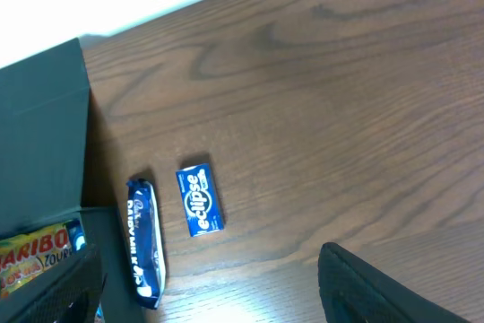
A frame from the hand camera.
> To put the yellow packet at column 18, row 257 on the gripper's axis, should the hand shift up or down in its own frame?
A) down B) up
A)
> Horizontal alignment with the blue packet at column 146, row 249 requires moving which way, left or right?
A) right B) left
B)
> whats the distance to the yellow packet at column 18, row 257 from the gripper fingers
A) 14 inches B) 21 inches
A)
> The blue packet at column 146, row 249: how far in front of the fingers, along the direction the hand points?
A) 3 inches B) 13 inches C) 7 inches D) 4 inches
C)
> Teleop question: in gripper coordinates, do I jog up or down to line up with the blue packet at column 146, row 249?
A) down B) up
A)
